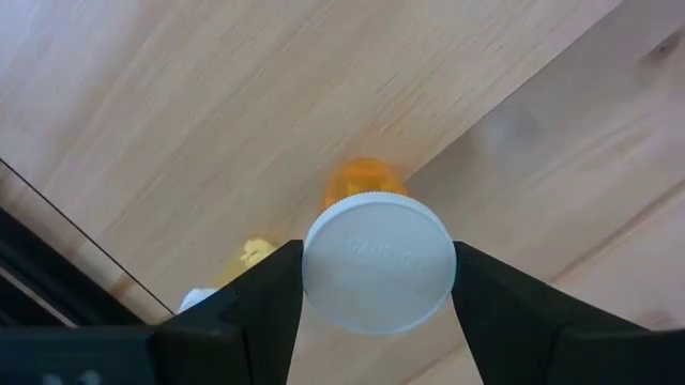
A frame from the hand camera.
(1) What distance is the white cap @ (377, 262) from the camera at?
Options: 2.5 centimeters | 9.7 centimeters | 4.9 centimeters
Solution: 9.7 centimeters
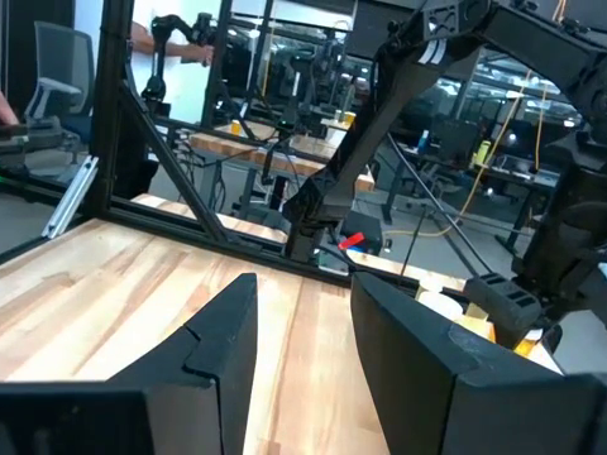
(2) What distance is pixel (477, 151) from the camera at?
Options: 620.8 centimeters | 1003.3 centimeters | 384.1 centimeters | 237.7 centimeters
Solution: 384.1 centimeters
